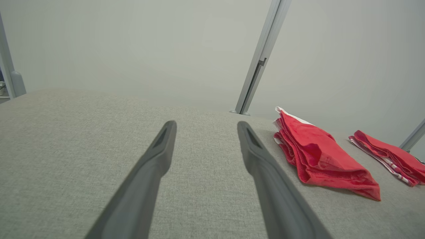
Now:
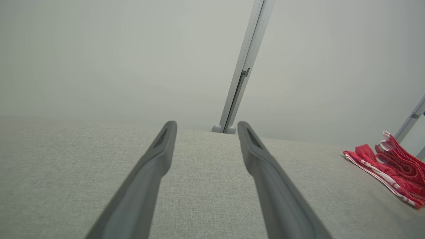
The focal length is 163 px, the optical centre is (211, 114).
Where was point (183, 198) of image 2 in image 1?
[206, 147]
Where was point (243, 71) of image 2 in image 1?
[259, 61]
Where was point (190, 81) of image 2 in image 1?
[210, 68]
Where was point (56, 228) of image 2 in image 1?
[122, 154]
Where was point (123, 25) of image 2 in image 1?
[156, 16]
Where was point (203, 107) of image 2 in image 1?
[221, 92]
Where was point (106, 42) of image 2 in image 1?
[141, 31]
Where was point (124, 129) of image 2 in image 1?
[158, 102]
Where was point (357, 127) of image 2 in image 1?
[372, 121]
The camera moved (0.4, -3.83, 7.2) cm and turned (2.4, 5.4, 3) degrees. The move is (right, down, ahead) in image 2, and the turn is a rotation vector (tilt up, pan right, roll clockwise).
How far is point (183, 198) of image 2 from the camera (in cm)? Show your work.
Match in image 1: (206, 147)
Lens distortion: small
Corrected for the turn = (206, 147) rotated by (-2.4, -5.4, -3) degrees = (192, 155)
Shift in y = 155 - 198 = -43 px
Pixels from centre = 155 - 114 = 41 px
Depth = (focal length × move down - pixels from centre × move ahead) / shift = (163 × (-3.83) - 41 × 7.2) / (-43) = (-624.29 - 295.2) / (-43) = -919.49 / (-43) = 21.4 cm
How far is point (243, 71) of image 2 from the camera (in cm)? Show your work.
Match in image 1: (259, 61)
Lens distortion: small
Corrected for the turn = (259, 61) rotated by (-2.4, -5.4, -3) degrees = (240, 68)
Shift in x = 240 - 243 = -3 px, too small to triangulate
Depth ≈ 64.9 cm
